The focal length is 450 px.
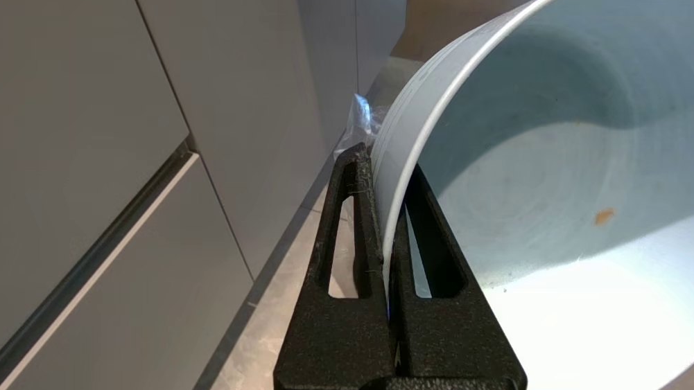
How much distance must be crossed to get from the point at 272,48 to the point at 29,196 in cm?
36.2

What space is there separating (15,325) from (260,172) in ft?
1.226

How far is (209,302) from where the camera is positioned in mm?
631

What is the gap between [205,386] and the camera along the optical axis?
75.0 cm

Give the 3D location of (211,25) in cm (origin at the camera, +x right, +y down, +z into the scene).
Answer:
(-14.5, -18.2, 47.3)

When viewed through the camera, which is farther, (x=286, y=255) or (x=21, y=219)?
(x=286, y=255)

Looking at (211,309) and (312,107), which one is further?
(312,107)

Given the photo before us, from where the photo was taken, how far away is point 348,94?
0.941m

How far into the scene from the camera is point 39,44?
0.311 metres

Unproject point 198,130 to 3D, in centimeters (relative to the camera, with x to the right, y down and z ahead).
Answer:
(-16.8, -7.3, 50.4)

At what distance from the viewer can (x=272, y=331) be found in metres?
0.812

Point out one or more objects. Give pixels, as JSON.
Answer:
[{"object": "small pale blue-white glazed bowl", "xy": [584, 190]}]

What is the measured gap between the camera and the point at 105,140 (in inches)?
15.23

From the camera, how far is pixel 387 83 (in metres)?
1.209

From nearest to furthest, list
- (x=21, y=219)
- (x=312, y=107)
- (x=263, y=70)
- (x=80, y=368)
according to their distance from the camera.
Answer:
(x=21, y=219) < (x=80, y=368) < (x=263, y=70) < (x=312, y=107)

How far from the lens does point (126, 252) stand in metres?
0.446

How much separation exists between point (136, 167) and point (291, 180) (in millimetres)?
371

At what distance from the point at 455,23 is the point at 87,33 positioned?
1.252 metres
